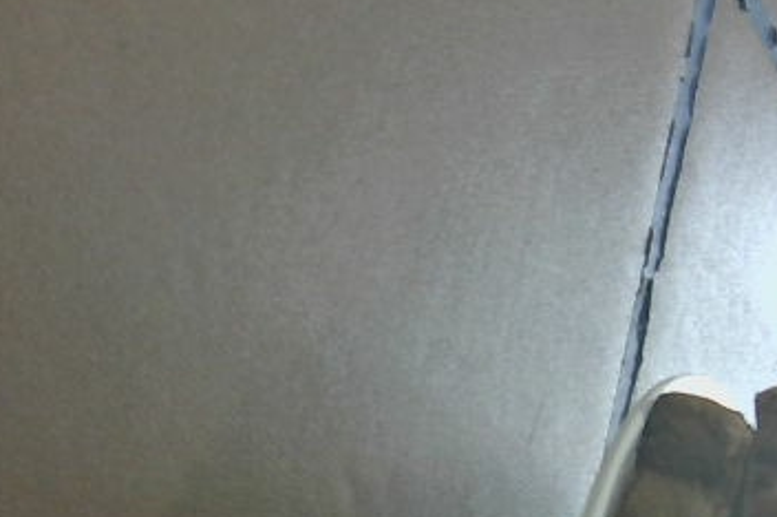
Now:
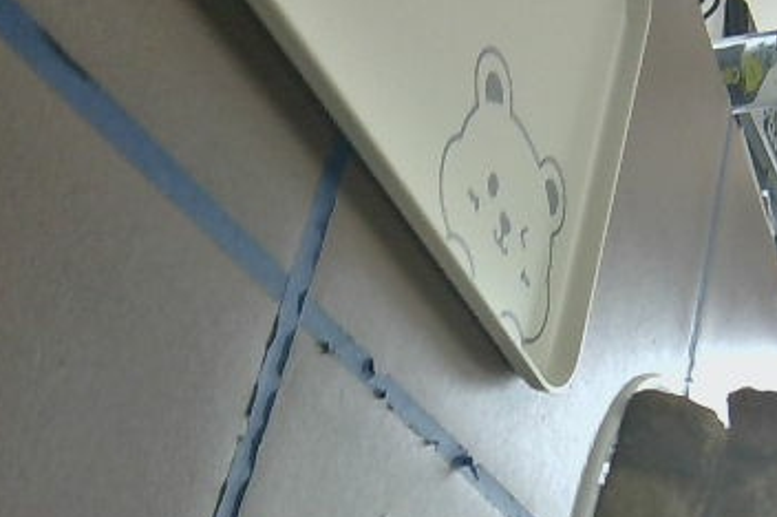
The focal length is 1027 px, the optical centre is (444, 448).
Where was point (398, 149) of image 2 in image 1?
out of view
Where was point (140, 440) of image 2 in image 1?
[613, 55]
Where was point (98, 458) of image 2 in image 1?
[584, 63]
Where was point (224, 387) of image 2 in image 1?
[669, 20]
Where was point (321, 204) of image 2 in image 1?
out of view
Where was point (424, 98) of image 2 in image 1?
out of view
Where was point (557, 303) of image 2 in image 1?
out of view
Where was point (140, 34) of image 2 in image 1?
out of view
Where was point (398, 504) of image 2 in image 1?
out of view
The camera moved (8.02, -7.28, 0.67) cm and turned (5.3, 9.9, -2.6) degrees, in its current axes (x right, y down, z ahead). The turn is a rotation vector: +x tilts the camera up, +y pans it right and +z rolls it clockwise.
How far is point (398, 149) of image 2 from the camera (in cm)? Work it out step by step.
Match in image 1: out of view, so can't triangulate
Depth by eye ~ 37.0 cm
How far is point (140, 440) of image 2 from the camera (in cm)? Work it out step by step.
Match in image 1: (613, 55)
Lens distortion: small
Corrected for the turn = (613, 55) rotated by (-5.3, -9.9, 2.6) degrees = (446, 169)
Disparity in x = 446 - 140 = 306 px
Pixels from centre = 446 - 444 = 2 px
Depth = (focal length * move right - pixels from centre * move ahead) / disparity = (1027 * 8.02 - 2 * 0.67) / 306 = (8236.54 - 1.34) / 306 = 8235.2 / 306 = 26.9 cm
